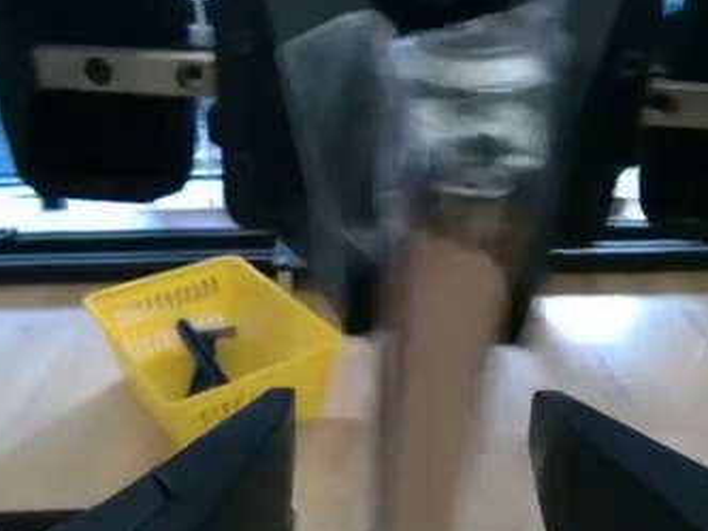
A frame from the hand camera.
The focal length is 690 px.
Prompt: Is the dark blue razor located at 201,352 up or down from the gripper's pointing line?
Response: down

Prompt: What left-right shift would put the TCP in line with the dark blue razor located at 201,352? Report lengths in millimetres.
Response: left 110 millimetres

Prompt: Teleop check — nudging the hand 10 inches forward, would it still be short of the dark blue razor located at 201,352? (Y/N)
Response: Y

